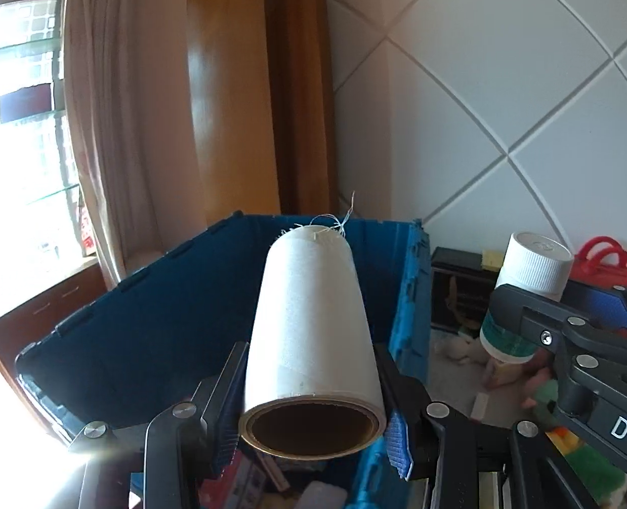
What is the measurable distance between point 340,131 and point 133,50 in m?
1.161

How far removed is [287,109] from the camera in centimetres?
73.3

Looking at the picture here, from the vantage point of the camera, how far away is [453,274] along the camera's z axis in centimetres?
65.9

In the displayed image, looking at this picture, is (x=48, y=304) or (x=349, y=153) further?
(x=48, y=304)

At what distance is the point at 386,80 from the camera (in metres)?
0.685

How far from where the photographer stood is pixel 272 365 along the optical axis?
87 millimetres

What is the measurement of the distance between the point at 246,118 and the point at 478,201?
624 mm

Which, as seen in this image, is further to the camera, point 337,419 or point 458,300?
point 458,300

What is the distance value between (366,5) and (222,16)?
0.386 m

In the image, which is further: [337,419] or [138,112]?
[138,112]

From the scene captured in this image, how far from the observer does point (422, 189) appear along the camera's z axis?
752mm

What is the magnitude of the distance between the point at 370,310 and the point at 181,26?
131.6 cm

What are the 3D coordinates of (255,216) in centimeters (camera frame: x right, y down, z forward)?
(-13.1, -8.5, 69.4)

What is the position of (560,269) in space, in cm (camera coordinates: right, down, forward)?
(10.2, 0.5, 9.9)

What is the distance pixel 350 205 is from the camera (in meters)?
0.871

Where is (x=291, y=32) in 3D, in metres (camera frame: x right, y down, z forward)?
(-0.055, -0.558, 0.638)

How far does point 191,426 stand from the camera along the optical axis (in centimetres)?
7.0

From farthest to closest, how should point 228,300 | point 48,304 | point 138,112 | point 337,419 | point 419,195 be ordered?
point 138,112, point 48,304, point 419,195, point 228,300, point 337,419

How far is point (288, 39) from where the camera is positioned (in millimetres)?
650

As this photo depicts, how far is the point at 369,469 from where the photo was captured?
0.499ft

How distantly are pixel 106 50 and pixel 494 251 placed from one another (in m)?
1.609

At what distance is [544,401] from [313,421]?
1.564 feet

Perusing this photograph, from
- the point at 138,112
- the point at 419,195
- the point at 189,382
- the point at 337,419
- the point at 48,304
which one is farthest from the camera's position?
the point at 138,112
